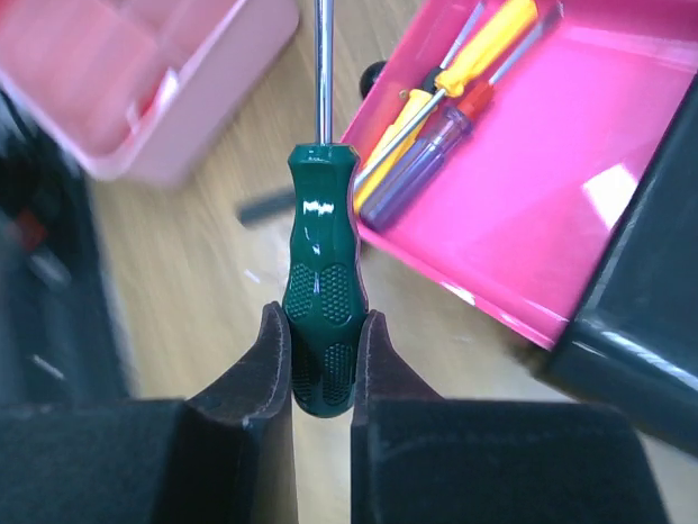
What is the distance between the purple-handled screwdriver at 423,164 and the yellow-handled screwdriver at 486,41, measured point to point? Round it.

Straight line: 0.08 metres.

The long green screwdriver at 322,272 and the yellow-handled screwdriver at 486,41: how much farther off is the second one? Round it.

Depth difference is 0.12 metres.

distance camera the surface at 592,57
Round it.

0.22 metres.

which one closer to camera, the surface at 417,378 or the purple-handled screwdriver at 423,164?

Closer: the surface at 417,378

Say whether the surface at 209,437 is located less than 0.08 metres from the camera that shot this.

Yes.

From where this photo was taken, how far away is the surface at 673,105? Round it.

Looks like 0.20 metres.

